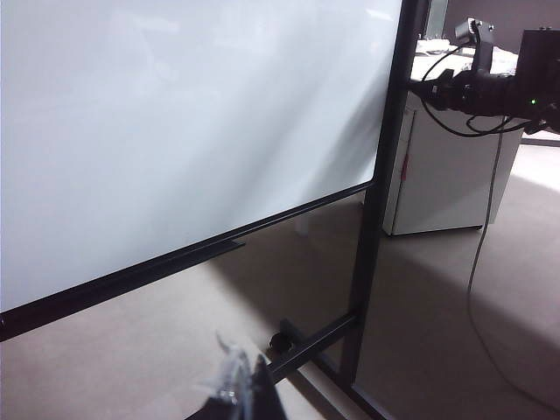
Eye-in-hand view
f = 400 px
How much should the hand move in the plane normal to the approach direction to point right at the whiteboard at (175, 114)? Left by 11.9 centimetres, down by 4.1 centimetres.
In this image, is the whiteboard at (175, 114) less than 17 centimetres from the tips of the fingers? No.
